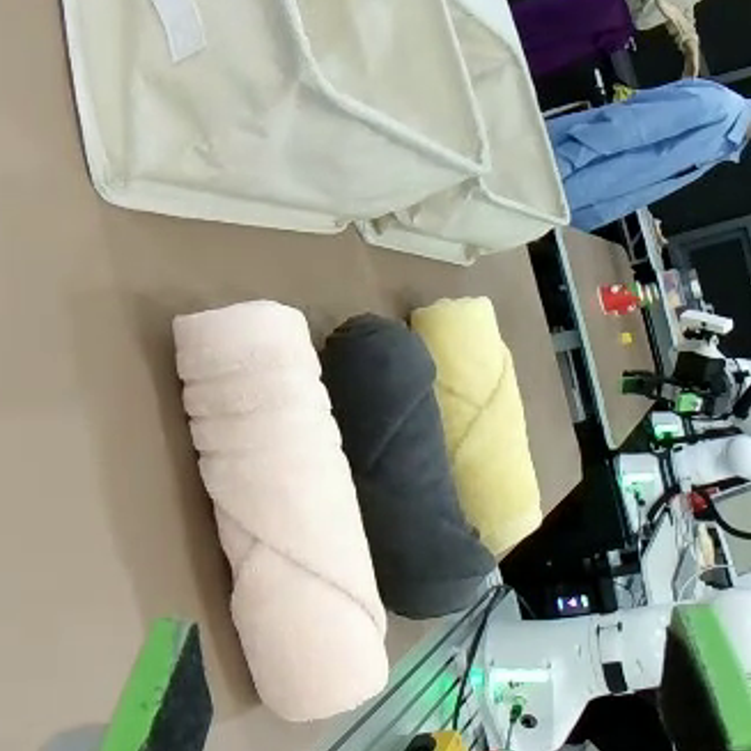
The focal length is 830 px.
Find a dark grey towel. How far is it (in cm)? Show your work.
Position in the image: (432, 561)
Edge pixels: (357, 317), (447, 611)
Apparent span = √((447 - 357)² + (611 - 317)²) = 307 px
Physical span ≈ 20.6 cm
Distance = focal length · physical span / apparent span = 830 · 20.6 / 307 = 55.7 cm
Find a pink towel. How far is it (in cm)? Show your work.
Position in the image: (274, 467)
Edge pixels: (233, 305), (332, 714)
Apparent span = √((332 - 233)² + (714 - 305)²) = 421 px
Physical span ≈ 21.2 cm
Distance = focal length · physical span / apparent span = 830 · 21.2 / 421 = 41.8 cm
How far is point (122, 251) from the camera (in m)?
0.414
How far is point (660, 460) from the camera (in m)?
2.118
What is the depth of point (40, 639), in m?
0.310
